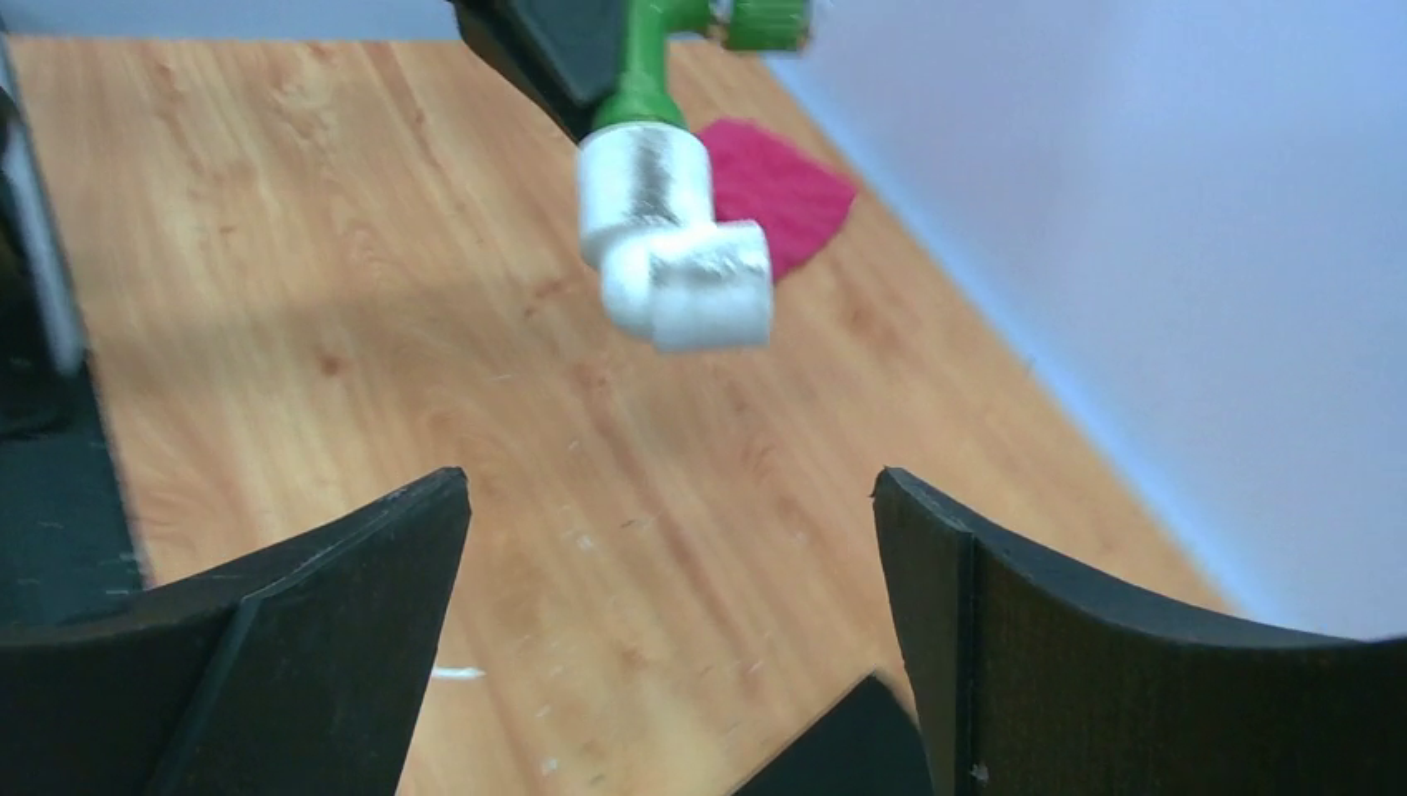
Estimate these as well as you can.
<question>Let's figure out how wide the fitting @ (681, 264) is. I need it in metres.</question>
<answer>around 0.047 metres</answer>
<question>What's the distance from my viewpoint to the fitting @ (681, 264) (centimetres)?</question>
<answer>around 17.6 centimetres</answer>
